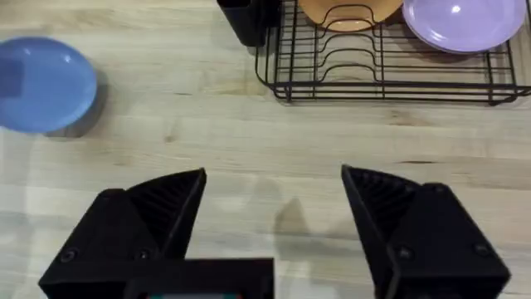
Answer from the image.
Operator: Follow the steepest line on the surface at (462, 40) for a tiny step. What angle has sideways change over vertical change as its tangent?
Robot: 68 deg
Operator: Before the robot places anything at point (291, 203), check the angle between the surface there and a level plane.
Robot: 0 deg
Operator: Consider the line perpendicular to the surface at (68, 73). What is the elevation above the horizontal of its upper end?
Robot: 74 deg
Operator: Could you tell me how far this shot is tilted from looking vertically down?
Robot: 16 deg
